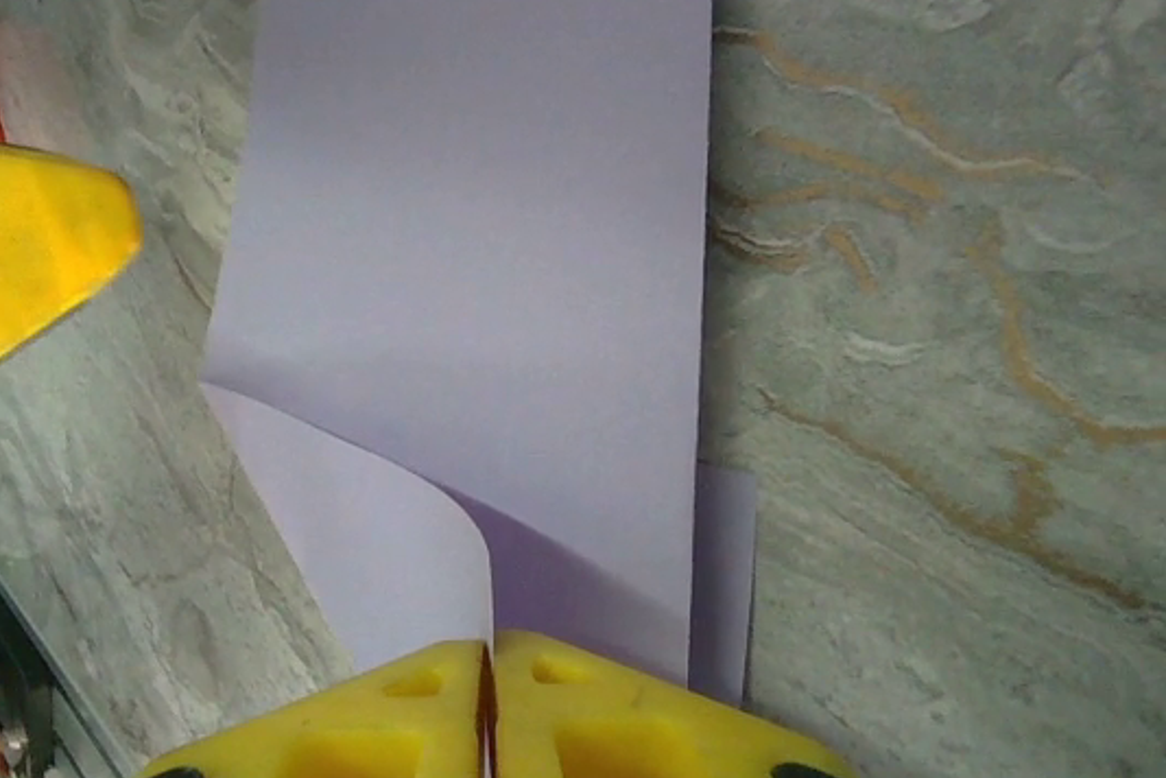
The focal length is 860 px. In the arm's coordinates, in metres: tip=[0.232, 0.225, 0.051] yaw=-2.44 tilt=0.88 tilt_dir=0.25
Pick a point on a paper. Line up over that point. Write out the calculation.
Paper: at (455, 346)
Going straight down, the gripper lands at: (661, 596)
Gap right in the picture ≈ -0.040 m
Gap up in the picture ≈ 0.031 m
Picture right, in the arm's axes = (cos(yaw), sin(yaw)) = (cos(-2.44), sin(-2.44)) = (-0.764, -0.645)
Picture up, in the arm's axes = (-sin(yaw), cos(yaw)) = (0.645, -0.764)
Move = gap right · picture right + gap up · picture up = -0.040 · (-0.764, -0.645) + 0.031 · (0.645, -0.764) = (0.051, 0.002) m
Goal = tip + move = (0.232, 0.225) + (0.051, 0.002) = (0.283, 0.227) m
Distance to move = √(0.051² + 0.002²) = 0.051 m
Lined up to begin with (within 0.02 m)? 0.051 ≥ 0.02, so no
